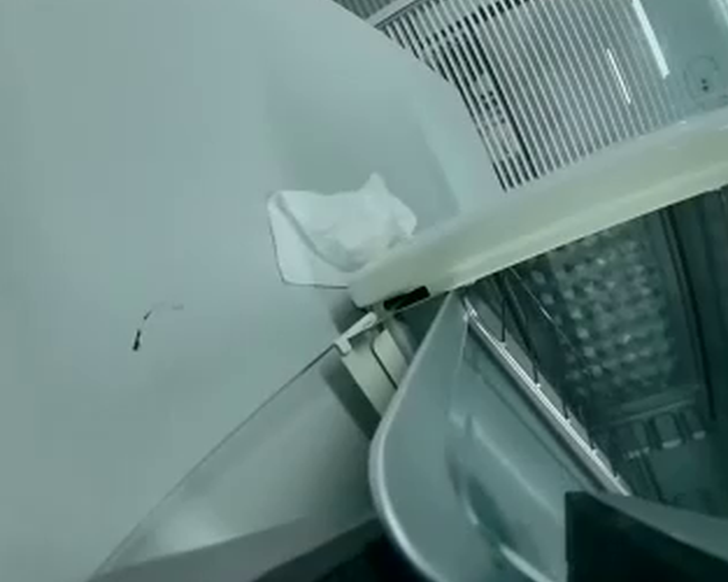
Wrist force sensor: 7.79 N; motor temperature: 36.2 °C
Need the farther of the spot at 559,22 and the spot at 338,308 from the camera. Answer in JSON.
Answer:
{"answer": "spot at 559,22"}
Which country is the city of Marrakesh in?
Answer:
Morocco
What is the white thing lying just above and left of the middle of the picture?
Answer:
It looks like a crumpled tissue or a piece of thin cloth.
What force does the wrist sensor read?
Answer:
7.79 N
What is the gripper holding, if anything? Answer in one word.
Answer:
Nothing
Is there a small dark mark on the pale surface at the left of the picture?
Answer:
Yes, there is a small dark mark on it.
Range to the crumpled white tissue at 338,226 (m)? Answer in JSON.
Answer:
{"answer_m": 0.211}
